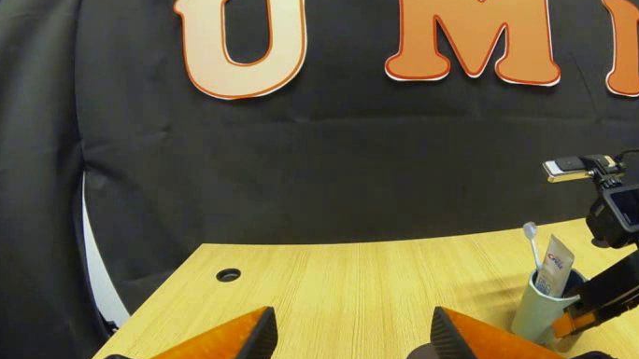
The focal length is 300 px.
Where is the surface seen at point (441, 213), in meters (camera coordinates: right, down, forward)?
(0.271, 0.086, 0.625)

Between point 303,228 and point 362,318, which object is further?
point 303,228

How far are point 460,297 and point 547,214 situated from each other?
381 millimetres

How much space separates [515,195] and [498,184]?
0.063m

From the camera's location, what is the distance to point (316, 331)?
0.426 metres

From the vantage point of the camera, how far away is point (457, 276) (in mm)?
519

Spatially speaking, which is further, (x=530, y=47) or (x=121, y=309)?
(x=121, y=309)

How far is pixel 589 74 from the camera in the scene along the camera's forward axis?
1.396ft

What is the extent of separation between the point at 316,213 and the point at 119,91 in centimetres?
59.3

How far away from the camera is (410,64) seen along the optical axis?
50.3cm

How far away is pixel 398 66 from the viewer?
508 millimetres

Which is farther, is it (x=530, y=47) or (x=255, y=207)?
(x=255, y=207)

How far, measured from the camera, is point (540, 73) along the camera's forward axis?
45.5 cm

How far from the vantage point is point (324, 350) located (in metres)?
0.383

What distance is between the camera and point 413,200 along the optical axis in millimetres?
620

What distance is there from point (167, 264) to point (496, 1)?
105.9cm

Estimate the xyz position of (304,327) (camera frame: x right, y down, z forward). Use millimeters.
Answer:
(-31, 276, 436)

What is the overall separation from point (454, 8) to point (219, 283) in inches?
31.01

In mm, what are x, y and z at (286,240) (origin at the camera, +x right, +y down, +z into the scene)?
(-81, 163, 694)

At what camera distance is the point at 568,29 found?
1.299 feet

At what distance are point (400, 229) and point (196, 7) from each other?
73.2 centimetres
